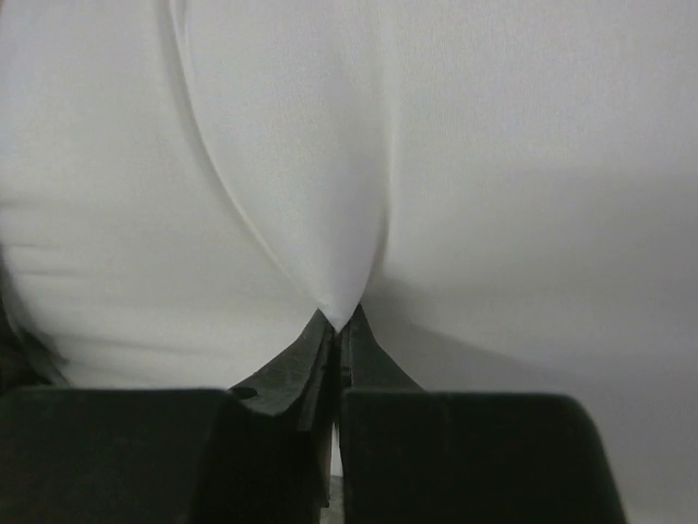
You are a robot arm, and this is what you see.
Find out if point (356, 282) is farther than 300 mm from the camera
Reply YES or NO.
NO.
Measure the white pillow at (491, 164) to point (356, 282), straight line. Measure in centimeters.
5.7 cm.
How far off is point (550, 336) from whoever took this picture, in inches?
5.3 in.
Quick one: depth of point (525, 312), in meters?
0.136 m.
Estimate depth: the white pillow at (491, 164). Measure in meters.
0.123 m.
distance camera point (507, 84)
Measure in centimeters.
11.6 cm.
